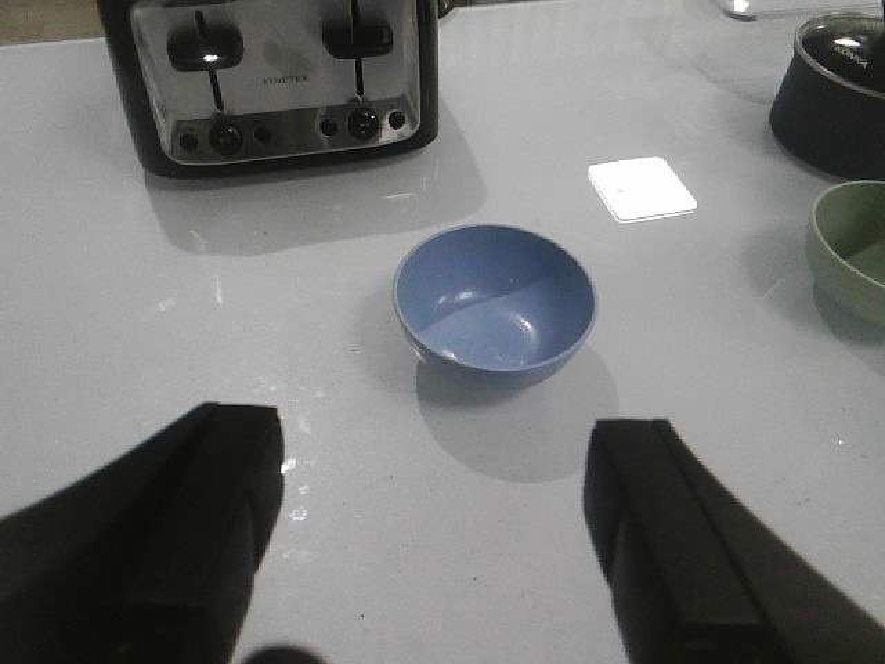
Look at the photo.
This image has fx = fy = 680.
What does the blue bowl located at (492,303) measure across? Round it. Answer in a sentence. The real width of the blue bowl located at (492,303) is roughly 0.13m.
